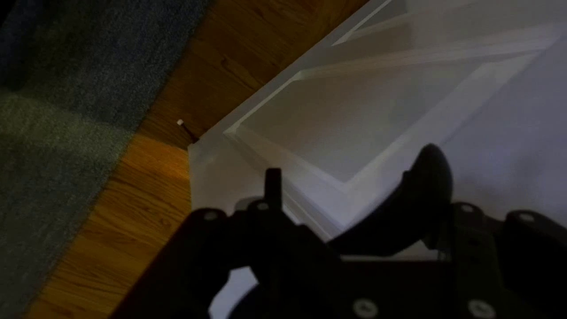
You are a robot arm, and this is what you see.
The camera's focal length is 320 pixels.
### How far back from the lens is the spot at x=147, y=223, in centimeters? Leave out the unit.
101

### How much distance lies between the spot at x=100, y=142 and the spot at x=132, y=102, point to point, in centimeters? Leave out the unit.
14

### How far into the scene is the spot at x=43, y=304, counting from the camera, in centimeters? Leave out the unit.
96

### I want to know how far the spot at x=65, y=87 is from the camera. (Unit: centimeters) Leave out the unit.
86

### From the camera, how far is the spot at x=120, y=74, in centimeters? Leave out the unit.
90

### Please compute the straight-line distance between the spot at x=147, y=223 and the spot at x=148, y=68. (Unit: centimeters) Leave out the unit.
46

